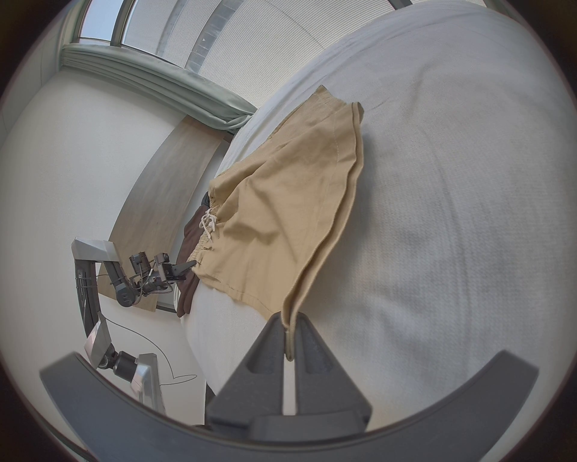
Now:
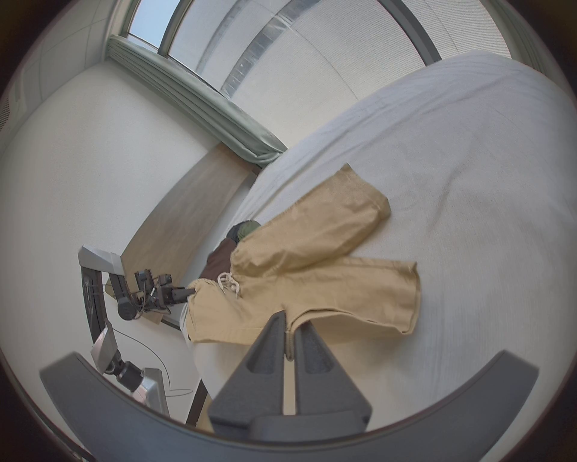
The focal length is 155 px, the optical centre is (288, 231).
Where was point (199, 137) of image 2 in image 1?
[163, 115]
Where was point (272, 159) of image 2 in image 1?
[243, 123]
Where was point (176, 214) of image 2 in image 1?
[151, 196]
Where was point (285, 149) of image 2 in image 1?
[255, 110]
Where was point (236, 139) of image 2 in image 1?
[202, 108]
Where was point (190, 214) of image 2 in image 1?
[166, 194]
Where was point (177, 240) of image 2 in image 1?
[156, 222]
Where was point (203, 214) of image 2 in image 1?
[178, 191]
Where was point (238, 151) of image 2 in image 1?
[206, 121]
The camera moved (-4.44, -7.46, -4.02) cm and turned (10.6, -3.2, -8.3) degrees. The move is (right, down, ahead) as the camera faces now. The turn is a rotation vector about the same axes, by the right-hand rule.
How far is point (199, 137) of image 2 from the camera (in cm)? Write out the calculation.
Match in image 1: (163, 115)
Lens distortion: too large to triangulate
Depth by eye ≈ 114.0 cm
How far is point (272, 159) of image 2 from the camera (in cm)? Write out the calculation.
Match in image 1: (243, 123)
Lens distortion: too large to triangulate
Depth by eye ≈ 127.7 cm
